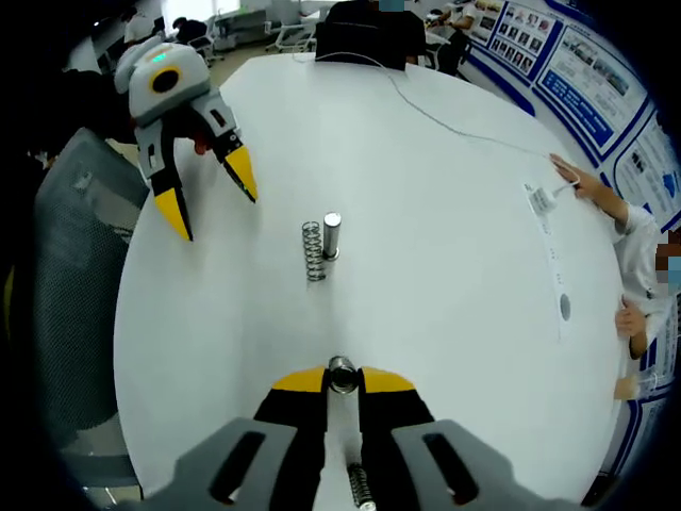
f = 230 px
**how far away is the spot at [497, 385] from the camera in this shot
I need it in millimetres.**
about 165 millimetres

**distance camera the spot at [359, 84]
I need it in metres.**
about 0.333 metres

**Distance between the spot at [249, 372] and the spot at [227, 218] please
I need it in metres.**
about 0.147 metres

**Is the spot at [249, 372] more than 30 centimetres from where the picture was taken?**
nope

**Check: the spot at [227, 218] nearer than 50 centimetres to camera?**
yep

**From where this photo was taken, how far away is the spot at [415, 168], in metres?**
about 0.252 metres

